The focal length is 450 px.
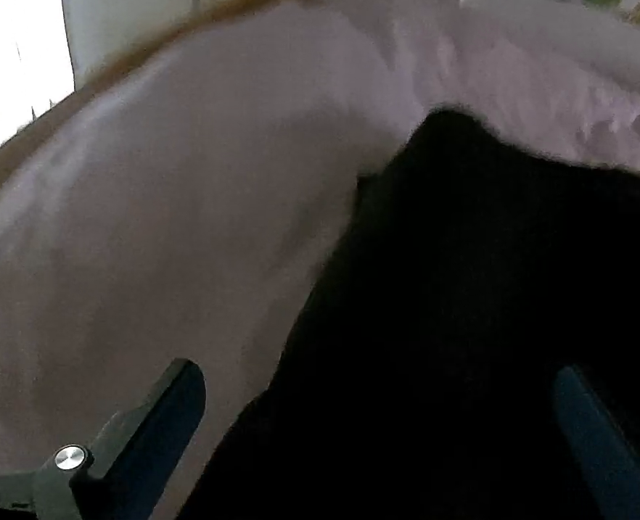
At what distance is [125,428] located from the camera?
0.084 meters

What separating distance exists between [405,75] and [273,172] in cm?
23.5

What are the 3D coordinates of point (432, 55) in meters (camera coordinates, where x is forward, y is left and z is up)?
(0.471, -0.128, 0.243)

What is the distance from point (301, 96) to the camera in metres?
0.360

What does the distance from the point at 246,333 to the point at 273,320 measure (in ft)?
0.053

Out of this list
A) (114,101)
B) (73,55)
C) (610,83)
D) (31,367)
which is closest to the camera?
(31,367)

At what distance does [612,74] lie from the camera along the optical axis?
605 mm

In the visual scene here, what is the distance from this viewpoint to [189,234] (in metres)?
0.250

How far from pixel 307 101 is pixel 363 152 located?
73 millimetres

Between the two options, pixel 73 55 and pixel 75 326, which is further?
pixel 73 55

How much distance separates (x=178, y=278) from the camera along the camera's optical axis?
0.755 ft

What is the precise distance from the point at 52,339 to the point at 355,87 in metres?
0.329

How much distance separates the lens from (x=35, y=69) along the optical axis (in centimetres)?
114.8

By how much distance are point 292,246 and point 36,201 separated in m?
0.188

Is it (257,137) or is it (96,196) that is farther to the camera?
(257,137)

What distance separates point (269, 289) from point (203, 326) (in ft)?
0.138

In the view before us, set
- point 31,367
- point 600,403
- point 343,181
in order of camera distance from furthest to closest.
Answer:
point 343,181
point 31,367
point 600,403

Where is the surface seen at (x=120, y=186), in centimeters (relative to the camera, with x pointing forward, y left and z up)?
(27.1, 13.5, 4.6)

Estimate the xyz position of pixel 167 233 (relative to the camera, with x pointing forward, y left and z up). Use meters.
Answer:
(0.248, 0.090, 0.015)

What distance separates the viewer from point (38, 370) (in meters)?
0.188

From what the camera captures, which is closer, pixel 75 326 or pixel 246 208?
pixel 75 326

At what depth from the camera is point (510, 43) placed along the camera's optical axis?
1.729ft

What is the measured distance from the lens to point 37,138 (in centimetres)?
38.9
